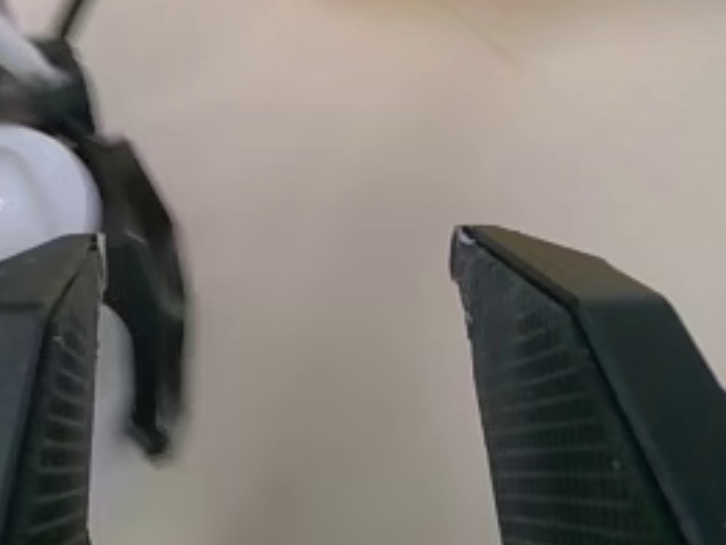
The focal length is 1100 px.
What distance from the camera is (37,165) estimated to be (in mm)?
141

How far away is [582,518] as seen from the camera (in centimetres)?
7.4

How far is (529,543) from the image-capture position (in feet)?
0.278

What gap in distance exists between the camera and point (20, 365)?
69mm

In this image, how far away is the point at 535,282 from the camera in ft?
0.280

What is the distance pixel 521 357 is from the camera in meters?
0.087

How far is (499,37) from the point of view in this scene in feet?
1.544

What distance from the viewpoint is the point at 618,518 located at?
6.9 cm

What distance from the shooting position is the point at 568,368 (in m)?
0.076
